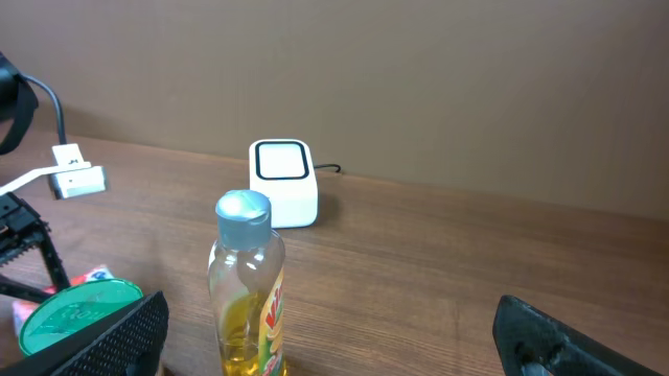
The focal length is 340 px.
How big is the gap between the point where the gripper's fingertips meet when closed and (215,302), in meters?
0.139

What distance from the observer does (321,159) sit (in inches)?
25.47

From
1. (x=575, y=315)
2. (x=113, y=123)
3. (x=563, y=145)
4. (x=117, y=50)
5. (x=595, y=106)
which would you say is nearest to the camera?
(x=575, y=315)

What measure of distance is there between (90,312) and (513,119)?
588 mm

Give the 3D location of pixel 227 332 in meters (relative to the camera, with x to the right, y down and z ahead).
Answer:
(-0.066, 0.093, 0.215)

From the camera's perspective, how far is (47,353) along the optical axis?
61 mm

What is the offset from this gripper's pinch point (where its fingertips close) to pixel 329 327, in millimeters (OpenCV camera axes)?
(-1, 97, 223)

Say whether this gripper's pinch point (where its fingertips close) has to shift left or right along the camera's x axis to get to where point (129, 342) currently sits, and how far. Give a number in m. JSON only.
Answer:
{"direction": "left", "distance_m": 0.046}

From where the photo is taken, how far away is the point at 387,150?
61.3 centimetres

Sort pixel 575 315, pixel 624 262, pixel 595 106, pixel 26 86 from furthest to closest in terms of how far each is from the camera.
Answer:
pixel 595 106, pixel 624 262, pixel 575 315, pixel 26 86

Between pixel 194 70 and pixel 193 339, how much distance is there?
49.9cm

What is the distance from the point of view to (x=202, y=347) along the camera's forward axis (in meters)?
0.289

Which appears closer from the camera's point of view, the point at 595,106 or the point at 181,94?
the point at 595,106

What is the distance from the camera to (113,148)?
2.227ft

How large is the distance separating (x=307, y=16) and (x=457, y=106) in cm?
28.3

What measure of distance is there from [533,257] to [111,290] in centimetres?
46.5

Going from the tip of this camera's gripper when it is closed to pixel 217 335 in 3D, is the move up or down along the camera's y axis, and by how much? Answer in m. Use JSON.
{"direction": "down", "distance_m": 0.064}

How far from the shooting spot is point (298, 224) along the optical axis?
1.527 ft

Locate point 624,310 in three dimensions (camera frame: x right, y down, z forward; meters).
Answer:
(0.318, 0.134, 0.364)

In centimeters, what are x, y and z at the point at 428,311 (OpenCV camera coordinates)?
(9.8, 12.7, 34.3)

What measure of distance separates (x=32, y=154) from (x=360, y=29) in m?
0.642

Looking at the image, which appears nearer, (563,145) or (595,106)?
(595,106)

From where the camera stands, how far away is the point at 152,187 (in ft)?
1.783

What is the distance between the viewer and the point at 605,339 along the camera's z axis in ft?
1.068

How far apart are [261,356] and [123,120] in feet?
2.193

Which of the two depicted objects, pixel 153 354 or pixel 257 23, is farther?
pixel 257 23

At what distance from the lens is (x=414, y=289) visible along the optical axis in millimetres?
372
